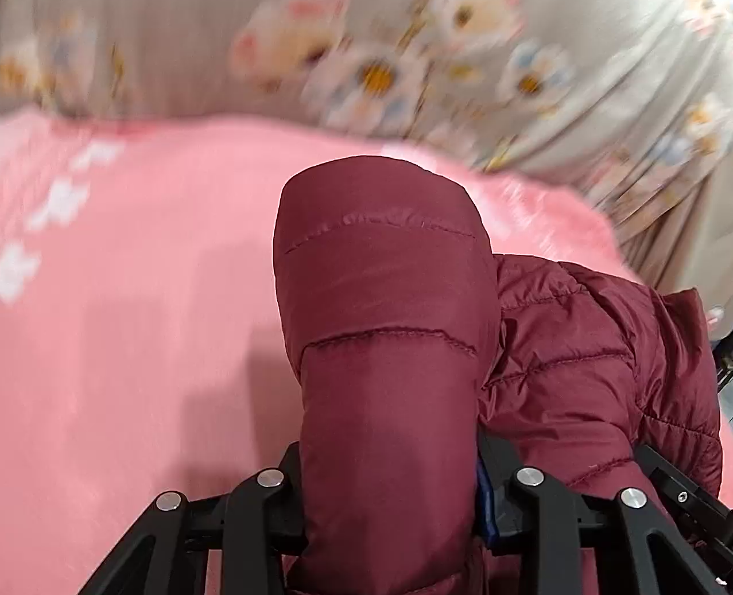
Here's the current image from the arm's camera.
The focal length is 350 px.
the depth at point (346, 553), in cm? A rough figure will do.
6 cm.
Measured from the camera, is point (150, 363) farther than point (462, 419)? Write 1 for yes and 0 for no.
1
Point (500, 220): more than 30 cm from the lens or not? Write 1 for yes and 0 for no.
1
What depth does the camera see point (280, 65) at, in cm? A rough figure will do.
48 cm.
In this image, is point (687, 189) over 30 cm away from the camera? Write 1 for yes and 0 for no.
1
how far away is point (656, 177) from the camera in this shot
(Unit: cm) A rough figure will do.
61 cm.
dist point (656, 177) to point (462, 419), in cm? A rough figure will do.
92 cm.
